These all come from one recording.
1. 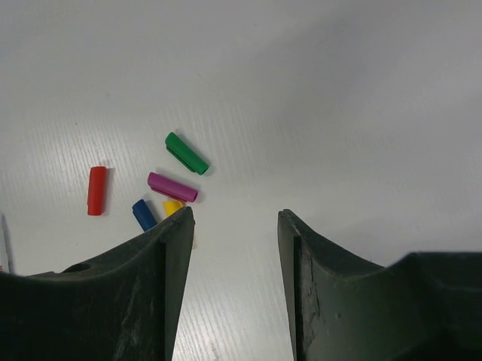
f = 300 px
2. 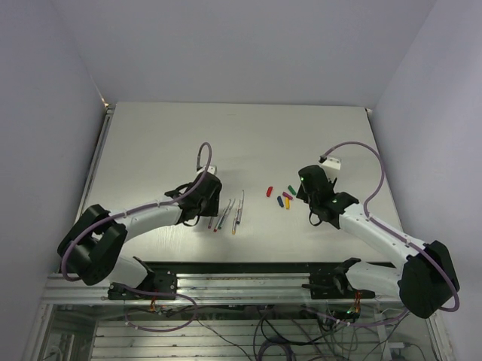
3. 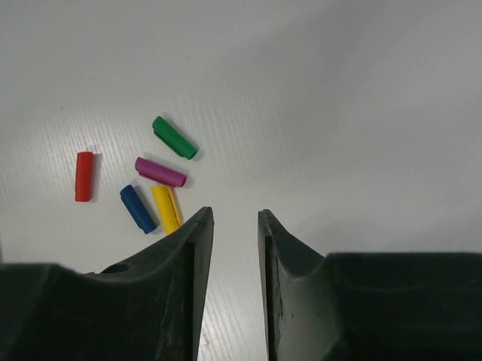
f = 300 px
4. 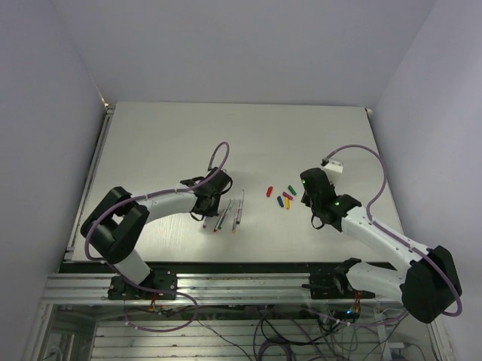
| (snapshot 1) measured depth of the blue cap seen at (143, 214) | 24.2 cm |
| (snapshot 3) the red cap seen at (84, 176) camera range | 24.3 cm |
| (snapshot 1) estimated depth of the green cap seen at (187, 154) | 23.9 cm |
